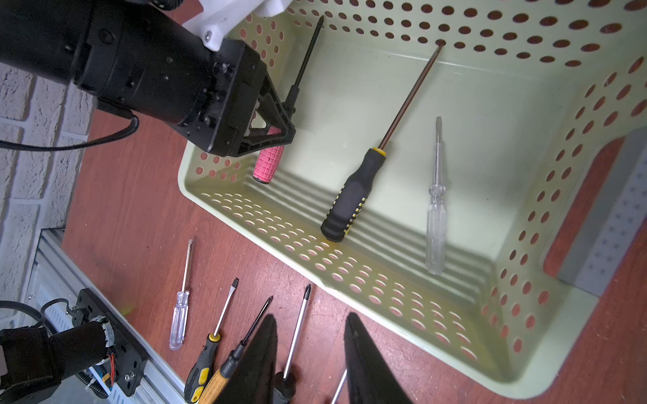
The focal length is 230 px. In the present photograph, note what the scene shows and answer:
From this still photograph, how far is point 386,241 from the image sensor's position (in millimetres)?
220

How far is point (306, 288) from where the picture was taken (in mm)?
242

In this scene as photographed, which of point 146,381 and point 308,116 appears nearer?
point 308,116

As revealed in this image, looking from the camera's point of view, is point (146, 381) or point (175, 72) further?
point (146, 381)

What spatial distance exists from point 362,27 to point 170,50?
170 mm

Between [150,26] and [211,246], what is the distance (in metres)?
0.245

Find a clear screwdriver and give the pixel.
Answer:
(436,216)

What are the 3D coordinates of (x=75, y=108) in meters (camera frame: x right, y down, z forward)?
(-0.523, -0.186, 0.495)

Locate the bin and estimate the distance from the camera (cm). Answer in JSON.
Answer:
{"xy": [349, 276], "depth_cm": 17.7}

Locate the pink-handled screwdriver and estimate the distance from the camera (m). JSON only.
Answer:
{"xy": [269, 163], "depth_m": 0.245}

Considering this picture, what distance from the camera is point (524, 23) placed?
15.0cm

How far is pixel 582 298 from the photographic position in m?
0.110

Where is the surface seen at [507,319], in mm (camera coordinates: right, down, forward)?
(125, 73, 147)

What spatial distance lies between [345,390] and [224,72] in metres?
0.289

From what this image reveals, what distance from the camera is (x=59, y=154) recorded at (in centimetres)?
49.6

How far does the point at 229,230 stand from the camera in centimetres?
30.0

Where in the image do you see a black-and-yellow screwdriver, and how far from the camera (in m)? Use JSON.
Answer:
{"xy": [349, 199], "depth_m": 0.212}

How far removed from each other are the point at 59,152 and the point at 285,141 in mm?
598

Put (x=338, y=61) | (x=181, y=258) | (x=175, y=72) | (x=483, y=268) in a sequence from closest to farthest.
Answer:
(x=175, y=72)
(x=483, y=268)
(x=338, y=61)
(x=181, y=258)

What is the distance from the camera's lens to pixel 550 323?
116 mm

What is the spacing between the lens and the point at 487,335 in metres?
0.156
